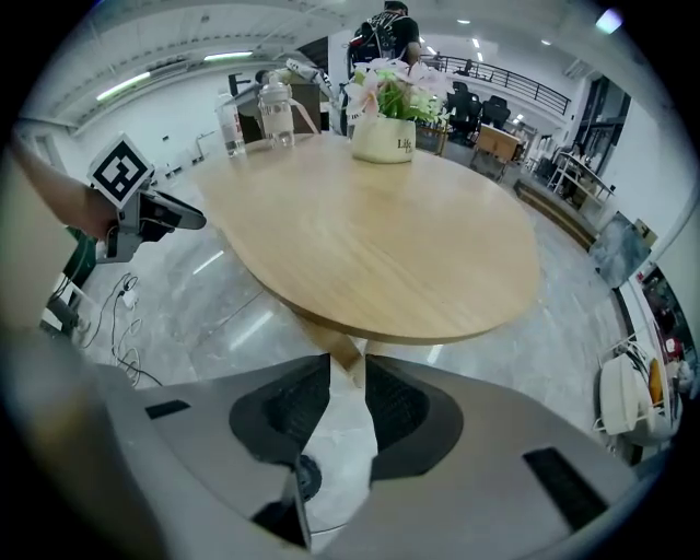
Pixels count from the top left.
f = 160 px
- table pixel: [372, 241]
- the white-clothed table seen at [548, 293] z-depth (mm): Not found
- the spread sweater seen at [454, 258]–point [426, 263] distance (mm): Not in the image
